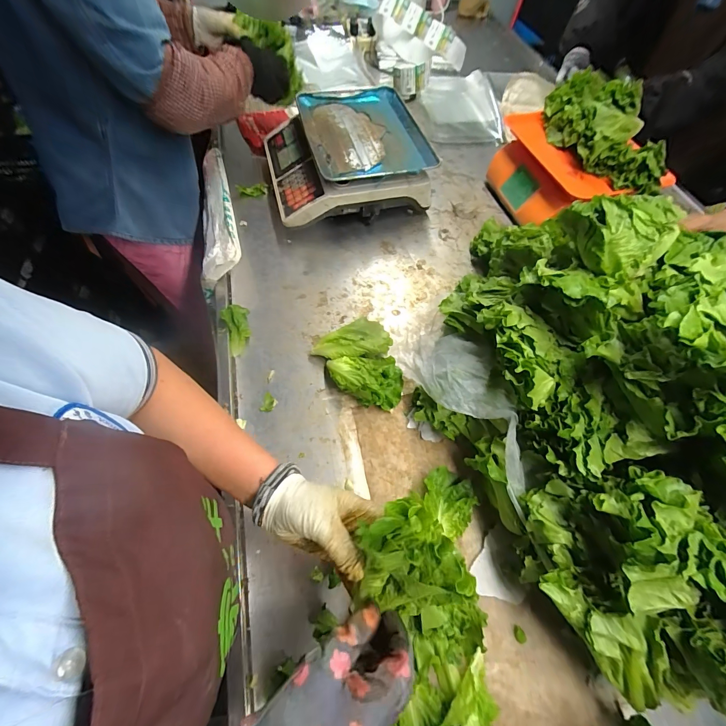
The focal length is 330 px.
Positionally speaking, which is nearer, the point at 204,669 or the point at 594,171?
the point at 204,669

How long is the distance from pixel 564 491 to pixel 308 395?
0.358m

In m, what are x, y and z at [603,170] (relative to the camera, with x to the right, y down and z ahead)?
(0.457, -0.368, 0.630)

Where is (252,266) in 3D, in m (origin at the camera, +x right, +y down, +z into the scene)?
(-0.218, -0.189, 0.650)

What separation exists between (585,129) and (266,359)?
70.8 cm

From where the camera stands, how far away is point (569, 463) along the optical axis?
33.8 centimetres

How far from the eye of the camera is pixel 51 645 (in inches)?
5.80

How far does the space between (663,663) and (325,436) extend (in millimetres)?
409

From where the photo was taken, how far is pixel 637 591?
27.9 centimetres

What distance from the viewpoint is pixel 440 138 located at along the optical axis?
33.87 inches

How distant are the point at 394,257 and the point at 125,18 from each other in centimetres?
50.3

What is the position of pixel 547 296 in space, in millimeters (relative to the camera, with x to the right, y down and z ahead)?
(217, -79, 390)

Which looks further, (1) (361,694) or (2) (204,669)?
(1) (361,694)

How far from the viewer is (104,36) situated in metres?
0.425

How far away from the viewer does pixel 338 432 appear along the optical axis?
49.5cm

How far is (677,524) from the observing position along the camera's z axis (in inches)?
10.81

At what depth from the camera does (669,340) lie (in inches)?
12.62

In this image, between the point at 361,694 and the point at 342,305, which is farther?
the point at 342,305

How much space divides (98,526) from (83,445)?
44mm

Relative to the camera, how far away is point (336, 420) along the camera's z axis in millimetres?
506

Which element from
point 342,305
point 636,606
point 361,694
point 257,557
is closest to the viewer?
point 361,694

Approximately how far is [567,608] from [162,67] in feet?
2.744

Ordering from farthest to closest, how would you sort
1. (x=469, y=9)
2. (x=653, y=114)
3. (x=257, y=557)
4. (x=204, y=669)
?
(x=469, y=9)
(x=653, y=114)
(x=257, y=557)
(x=204, y=669)
